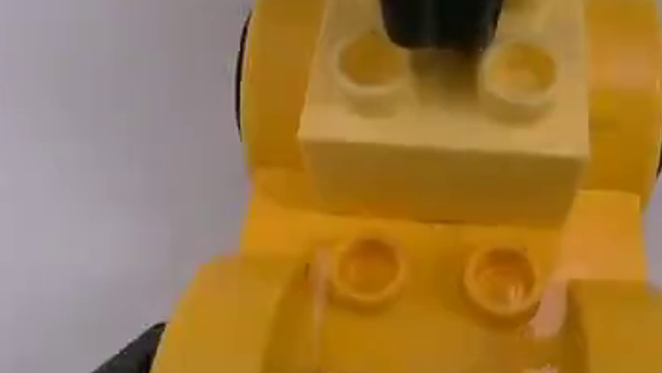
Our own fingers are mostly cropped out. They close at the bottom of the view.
The small yellow block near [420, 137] is at a depth of 8 cm.
Depth aside, aligning with the small yellow block needs a move of 0 cm to the left and 3 cm up.
